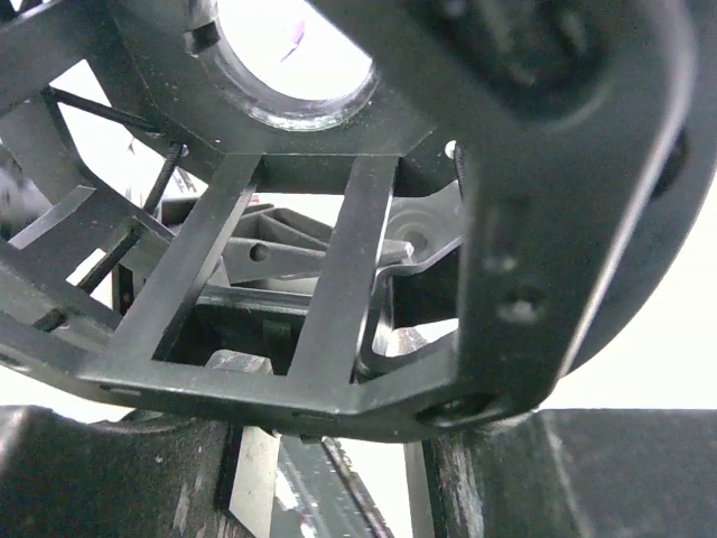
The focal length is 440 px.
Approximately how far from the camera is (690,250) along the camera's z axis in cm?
27.4

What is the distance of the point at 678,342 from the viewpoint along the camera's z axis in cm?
27.4

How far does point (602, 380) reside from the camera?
0.974 ft

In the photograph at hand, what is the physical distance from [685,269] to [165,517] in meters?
0.33

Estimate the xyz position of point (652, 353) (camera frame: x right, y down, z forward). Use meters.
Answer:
(0.188, 0.053, 0.282)

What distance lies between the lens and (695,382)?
0.27 metres

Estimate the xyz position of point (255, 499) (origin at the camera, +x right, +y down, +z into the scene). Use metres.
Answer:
(-0.011, 0.023, 0.044)

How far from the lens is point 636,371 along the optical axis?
0.29 m

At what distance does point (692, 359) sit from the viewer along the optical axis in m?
0.27

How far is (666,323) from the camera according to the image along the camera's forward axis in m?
0.28

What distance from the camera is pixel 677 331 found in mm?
275

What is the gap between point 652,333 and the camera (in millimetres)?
283

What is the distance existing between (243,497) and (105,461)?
0.01m

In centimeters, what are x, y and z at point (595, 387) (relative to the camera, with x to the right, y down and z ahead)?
(16.0, 7.9, 29.9)
